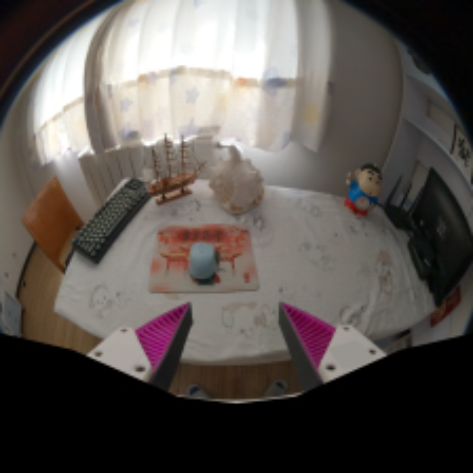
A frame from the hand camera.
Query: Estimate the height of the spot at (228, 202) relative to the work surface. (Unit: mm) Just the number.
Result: 24
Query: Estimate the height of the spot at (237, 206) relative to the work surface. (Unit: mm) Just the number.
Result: 20
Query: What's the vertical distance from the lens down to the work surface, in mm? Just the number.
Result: 390
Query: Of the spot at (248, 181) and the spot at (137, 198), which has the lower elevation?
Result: spot at (137, 198)
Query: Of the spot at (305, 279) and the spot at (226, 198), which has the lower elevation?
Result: spot at (305, 279)
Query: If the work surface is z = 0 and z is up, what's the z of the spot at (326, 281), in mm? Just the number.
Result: 0
